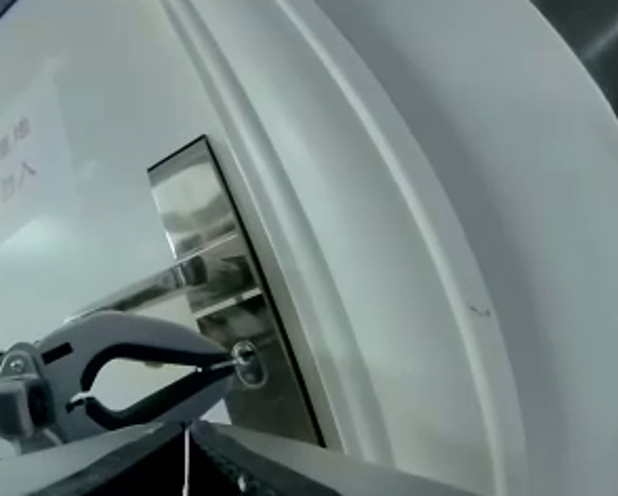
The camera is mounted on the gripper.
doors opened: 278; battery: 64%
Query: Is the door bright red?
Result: No, the door is white.
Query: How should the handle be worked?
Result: Grip it and press down gently.
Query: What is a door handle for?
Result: It is used to open and close a door.
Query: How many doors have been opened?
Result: 278 doors
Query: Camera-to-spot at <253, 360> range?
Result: 9.5 inches
